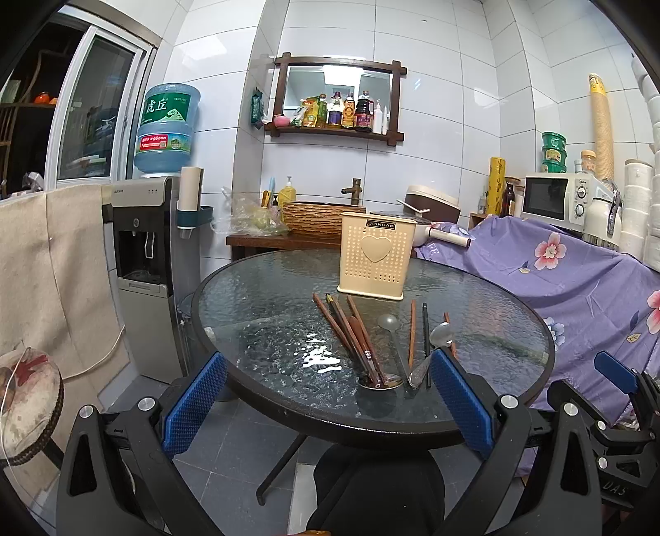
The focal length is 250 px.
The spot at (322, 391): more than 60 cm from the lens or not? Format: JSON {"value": false}
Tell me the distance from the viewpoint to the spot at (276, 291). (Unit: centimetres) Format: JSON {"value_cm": 49.1}
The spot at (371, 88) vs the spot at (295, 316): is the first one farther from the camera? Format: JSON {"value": true}
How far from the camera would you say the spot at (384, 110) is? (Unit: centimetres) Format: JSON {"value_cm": 120.7}
